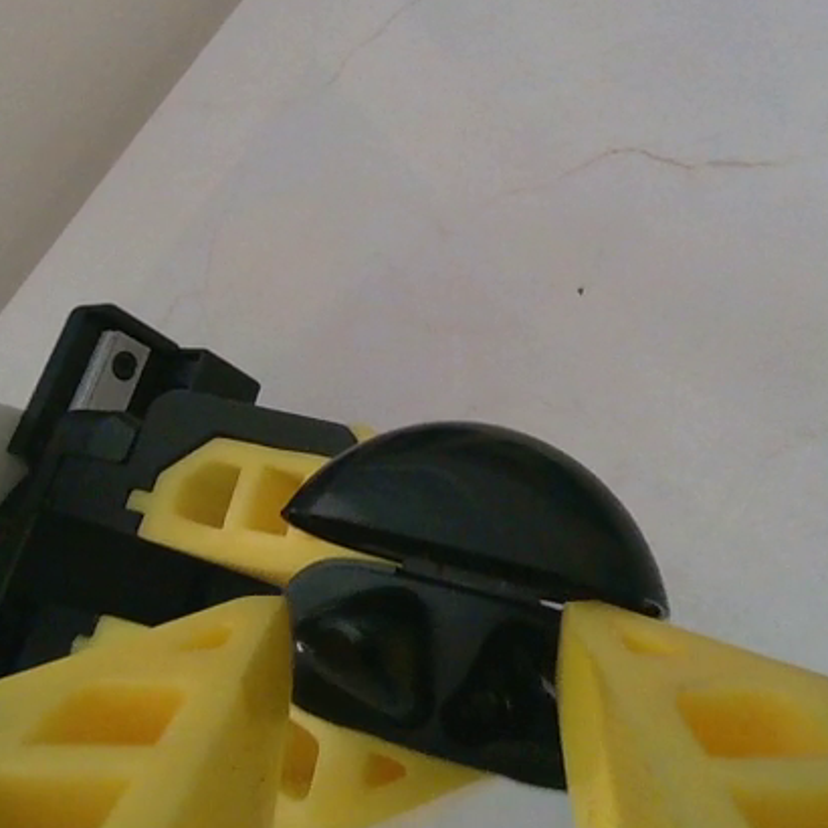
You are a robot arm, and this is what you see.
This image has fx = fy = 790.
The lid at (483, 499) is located 1.9 cm from the end effector's fingertips.
